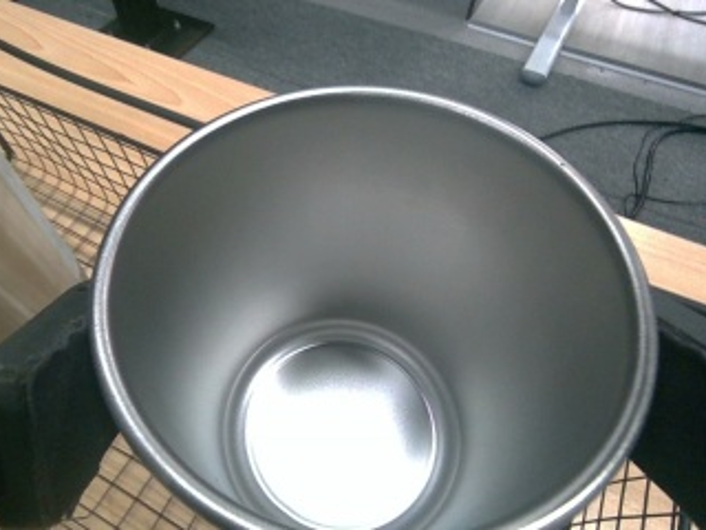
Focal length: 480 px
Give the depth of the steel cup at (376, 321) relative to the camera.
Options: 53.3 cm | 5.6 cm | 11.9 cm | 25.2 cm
11.9 cm
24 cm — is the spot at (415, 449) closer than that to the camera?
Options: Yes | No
Yes
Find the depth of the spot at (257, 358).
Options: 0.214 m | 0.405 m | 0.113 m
0.113 m
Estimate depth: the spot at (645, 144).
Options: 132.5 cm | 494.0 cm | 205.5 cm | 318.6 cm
132.5 cm
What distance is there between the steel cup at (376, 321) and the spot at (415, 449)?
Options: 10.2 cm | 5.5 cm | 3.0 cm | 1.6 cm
3.0 cm
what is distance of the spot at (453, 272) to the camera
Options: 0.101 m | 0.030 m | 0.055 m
0.101 m
